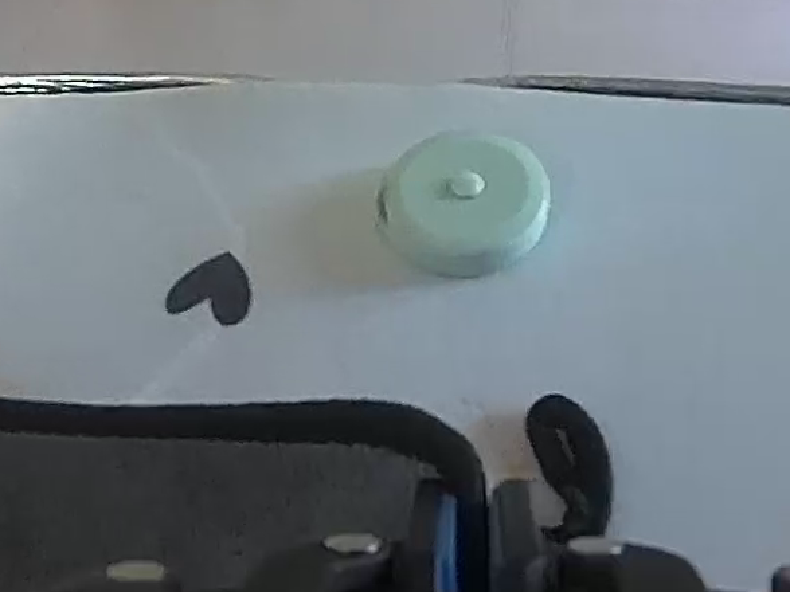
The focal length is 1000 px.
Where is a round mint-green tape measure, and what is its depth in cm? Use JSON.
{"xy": [464, 210], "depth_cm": 30.1}
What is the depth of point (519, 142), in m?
0.33
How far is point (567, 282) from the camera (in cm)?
29.6
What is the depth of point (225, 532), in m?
0.16
